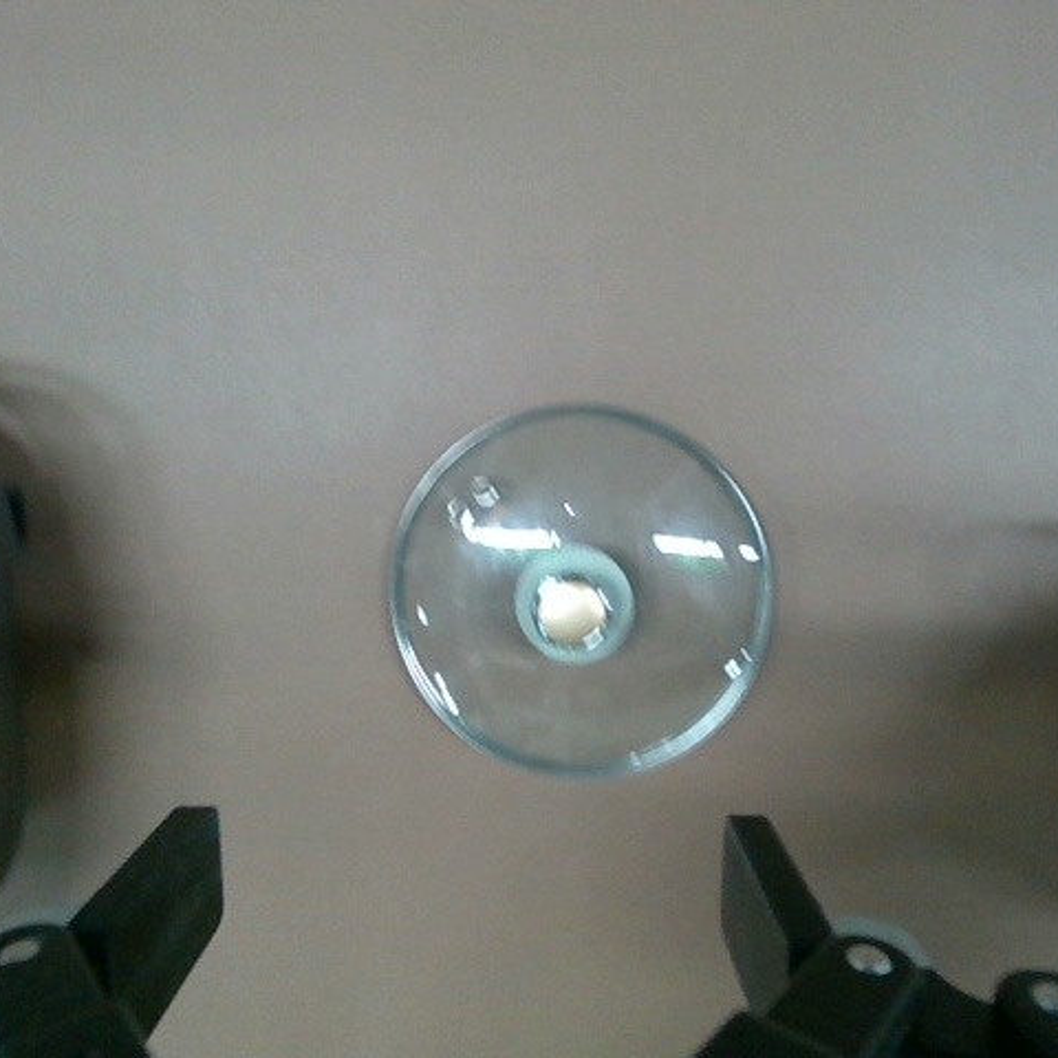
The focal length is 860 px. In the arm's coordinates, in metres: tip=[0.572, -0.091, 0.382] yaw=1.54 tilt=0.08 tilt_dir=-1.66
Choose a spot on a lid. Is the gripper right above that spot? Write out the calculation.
Lid: at (580, 560)
Spot straight below the gripper: (557, 599)
Gap right in the image ~ 0.013 m
Gap up in the image ~ 0.020 m
Image right, in the arm's axes = (cos(yaw), sin(yaw)) = (cos(1.54), sin(1.54)) = (0.031, 1.000)
Image up, in the arm's axes = (-sin(yaw), cos(yaw)) = (-1.000, 0.031)
Move = gap right * image right + gap up * image up = 0.013 * (0.031, 1.000) + 0.020 * (-1.000, 0.031) = (-0.020, 0.014) m
New position = tip + move = (0.572, -0.091) + (-0.020, 0.014) = (0.552, -0.077) m
Distance to move = sqrt((-0.020)**2 + 0.014**2) = 0.024 m
Lined up (within 0.02 m)? 0.024 >= 0.02, so no
